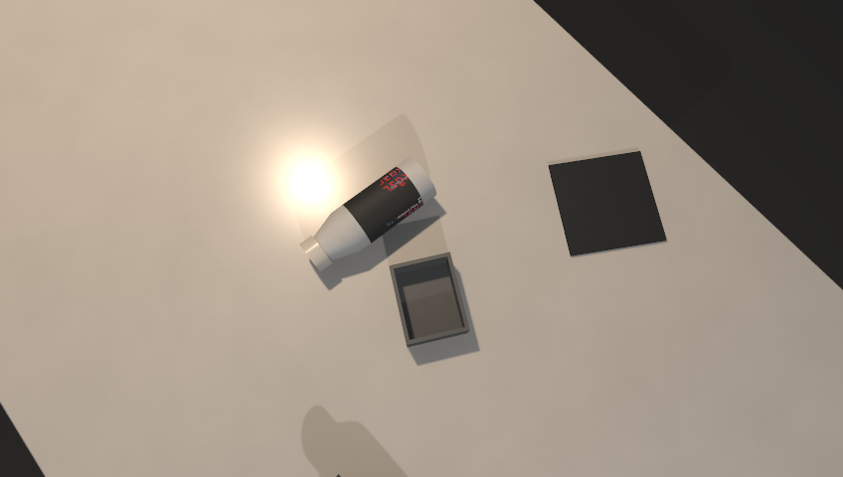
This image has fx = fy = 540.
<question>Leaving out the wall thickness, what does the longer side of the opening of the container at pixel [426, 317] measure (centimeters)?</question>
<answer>6 cm</answer>
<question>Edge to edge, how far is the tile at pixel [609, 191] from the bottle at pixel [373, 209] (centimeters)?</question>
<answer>11 cm</answer>
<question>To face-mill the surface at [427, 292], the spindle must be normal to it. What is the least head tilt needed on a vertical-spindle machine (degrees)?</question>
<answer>0°</answer>
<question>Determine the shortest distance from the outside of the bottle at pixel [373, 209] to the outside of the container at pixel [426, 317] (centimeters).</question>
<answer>3 cm</answer>
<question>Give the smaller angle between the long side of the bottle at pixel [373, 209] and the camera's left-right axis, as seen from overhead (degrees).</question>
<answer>38°</answer>
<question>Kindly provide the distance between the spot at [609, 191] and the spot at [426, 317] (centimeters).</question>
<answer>21 cm</answer>
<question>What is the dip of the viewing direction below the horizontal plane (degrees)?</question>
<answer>74°</answer>
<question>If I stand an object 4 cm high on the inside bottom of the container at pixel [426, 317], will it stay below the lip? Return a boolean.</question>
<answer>false</answer>
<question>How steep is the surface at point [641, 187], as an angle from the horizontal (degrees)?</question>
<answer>0°</answer>
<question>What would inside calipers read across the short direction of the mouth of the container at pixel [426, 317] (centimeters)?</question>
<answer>5 cm</answer>
